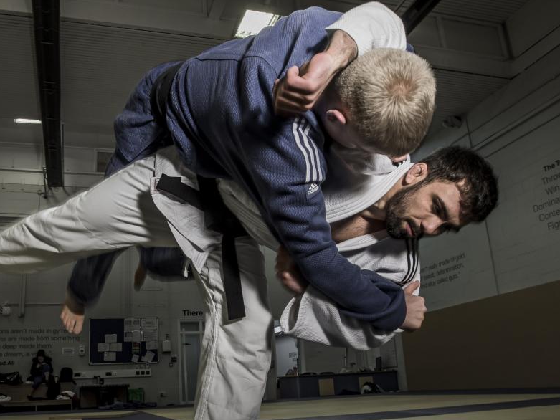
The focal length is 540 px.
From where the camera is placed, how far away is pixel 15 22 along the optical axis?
6.42m

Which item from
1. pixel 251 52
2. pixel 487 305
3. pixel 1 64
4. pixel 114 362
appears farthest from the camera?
pixel 114 362

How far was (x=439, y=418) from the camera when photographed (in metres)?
3.64

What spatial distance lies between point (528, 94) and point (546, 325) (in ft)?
10.8

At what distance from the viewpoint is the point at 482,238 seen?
895 centimetres

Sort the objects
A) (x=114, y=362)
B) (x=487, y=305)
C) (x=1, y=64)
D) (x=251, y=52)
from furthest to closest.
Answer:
1. (x=114, y=362)
2. (x=487, y=305)
3. (x=1, y=64)
4. (x=251, y=52)

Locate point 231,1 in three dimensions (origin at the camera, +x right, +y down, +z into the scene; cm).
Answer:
(-63, -266, 703)

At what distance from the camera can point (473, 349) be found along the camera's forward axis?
347 inches

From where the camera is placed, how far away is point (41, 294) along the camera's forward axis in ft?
35.3

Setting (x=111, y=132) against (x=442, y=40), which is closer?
(x=442, y=40)

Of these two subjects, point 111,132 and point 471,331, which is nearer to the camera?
point 471,331

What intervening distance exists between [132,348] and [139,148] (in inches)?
400

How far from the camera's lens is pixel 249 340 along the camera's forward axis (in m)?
1.29

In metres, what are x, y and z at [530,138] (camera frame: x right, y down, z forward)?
(3.61, -1.02, 8.14)

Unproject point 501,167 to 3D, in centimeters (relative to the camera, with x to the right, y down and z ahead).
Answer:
(340, -64, 863)

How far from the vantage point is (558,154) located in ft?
25.1

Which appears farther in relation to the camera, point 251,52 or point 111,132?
point 111,132

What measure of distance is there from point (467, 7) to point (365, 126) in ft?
25.9

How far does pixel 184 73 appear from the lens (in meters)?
1.40

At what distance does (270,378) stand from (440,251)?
12.7 feet

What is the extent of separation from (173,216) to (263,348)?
42cm

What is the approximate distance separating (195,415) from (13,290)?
10.7 metres

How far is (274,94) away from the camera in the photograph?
1.12 metres
